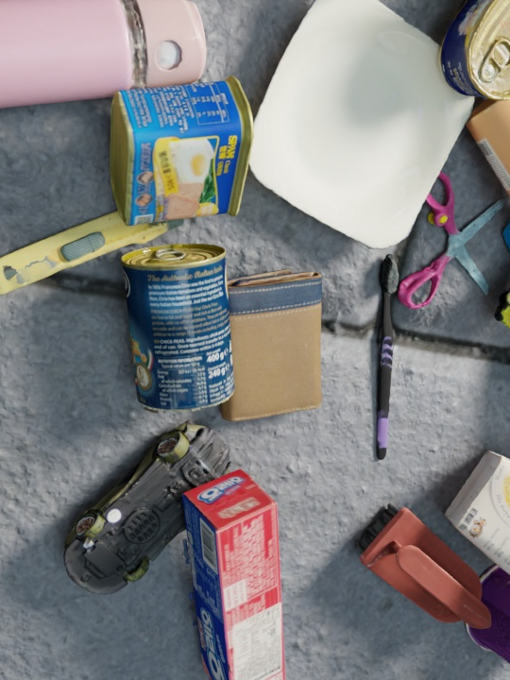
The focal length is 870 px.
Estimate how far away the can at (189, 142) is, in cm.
59.5
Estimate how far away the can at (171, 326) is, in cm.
63.8
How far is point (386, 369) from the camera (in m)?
0.743
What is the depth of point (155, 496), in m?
0.662
